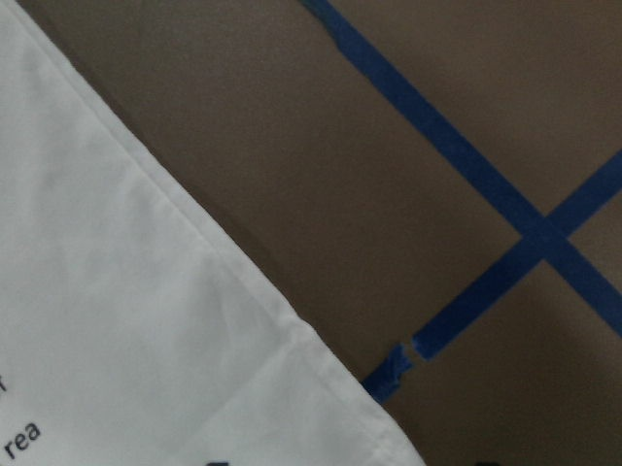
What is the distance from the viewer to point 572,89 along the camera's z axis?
158 mm

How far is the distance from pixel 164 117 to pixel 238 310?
0.08 metres

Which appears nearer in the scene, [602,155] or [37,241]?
[602,155]

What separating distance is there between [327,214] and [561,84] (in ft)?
0.31

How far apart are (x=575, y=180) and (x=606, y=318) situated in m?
0.05

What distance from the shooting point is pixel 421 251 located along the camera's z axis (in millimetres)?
161

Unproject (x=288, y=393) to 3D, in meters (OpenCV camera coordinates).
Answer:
(-0.009, 0.058, 0.161)

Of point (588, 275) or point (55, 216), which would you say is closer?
point (588, 275)

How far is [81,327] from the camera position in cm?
17.2

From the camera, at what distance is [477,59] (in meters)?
0.16

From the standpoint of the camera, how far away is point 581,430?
15.0cm

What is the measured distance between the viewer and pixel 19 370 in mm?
175

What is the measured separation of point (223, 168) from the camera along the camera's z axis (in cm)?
17.2

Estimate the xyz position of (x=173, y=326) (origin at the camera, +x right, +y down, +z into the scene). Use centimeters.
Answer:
(-5.2, 3.5, 16.7)

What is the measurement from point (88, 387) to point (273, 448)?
0.243ft

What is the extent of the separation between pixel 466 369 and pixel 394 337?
27mm

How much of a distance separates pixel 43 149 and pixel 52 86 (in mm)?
26

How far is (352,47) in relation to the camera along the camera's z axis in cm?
16.9

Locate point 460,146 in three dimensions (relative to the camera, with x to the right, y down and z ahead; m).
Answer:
(0.053, -0.031, 0.162)

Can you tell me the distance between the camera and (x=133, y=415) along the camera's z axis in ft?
0.55
